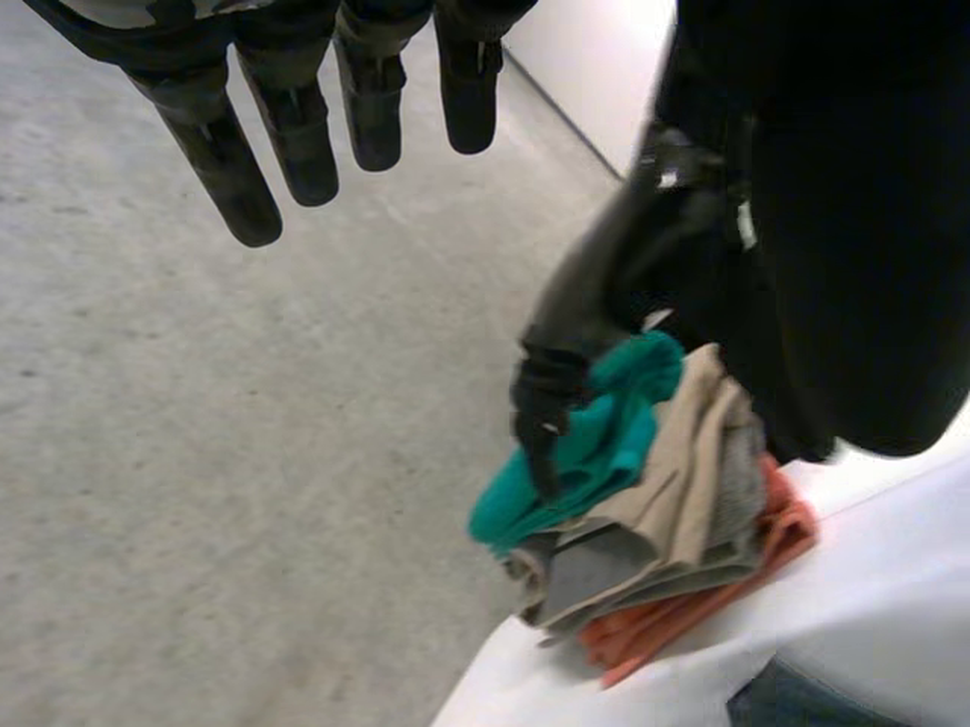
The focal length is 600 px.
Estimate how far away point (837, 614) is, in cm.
35.5
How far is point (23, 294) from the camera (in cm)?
69.1
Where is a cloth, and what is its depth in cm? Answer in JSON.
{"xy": [600, 453], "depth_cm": 42.8}
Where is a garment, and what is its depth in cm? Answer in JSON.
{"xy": [675, 533], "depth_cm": 40.0}
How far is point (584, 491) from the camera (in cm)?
43.3
